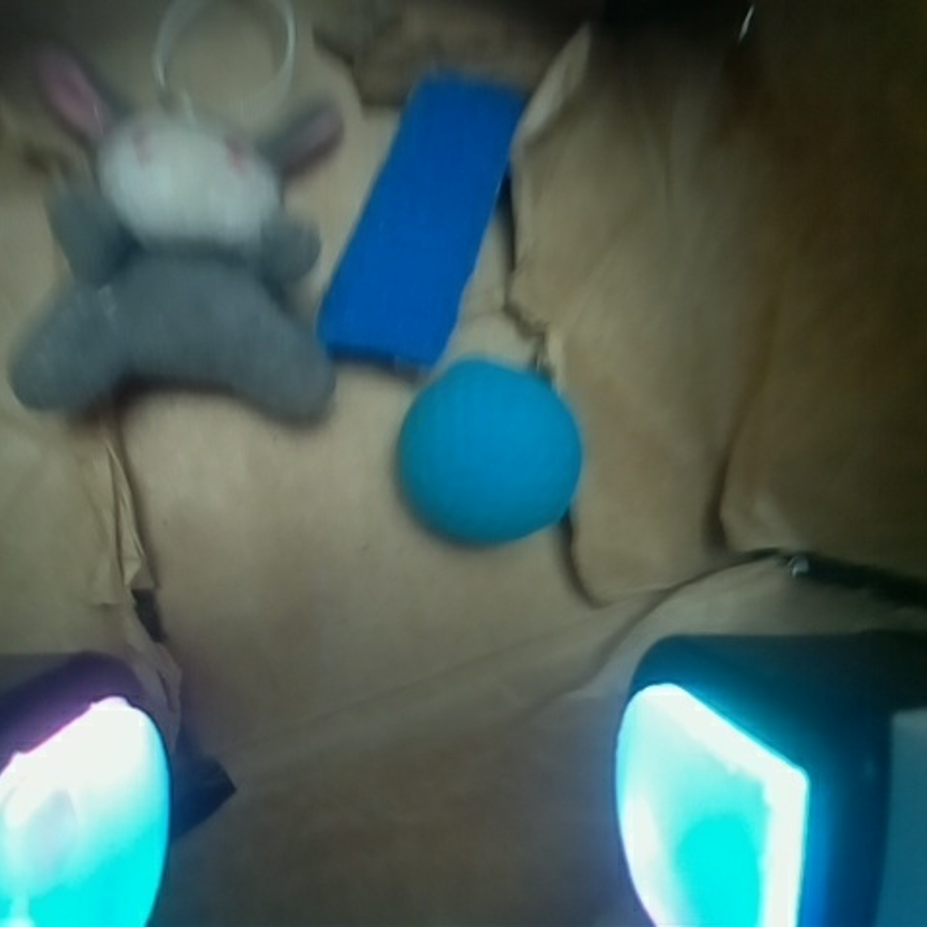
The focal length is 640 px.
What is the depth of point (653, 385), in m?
0.170
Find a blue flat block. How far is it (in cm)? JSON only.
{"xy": [421, 215], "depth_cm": 13.6}
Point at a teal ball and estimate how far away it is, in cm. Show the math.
Position in the image: (487, 449)
Endpoints: (401, 434), (580, 474)
Size in pixels = sqrt((580 - 401)^2 + (474 - 434)^2) = 183 px
Physical size ≈ 3.9 cm
Depth = focal length * physical size / size in pixels = 640 * 3.9 / 183 = 13.6 cm
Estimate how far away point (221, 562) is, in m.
0.144
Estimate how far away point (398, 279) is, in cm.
13.6
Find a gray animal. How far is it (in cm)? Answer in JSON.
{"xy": [170, 288], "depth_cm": 11.5}
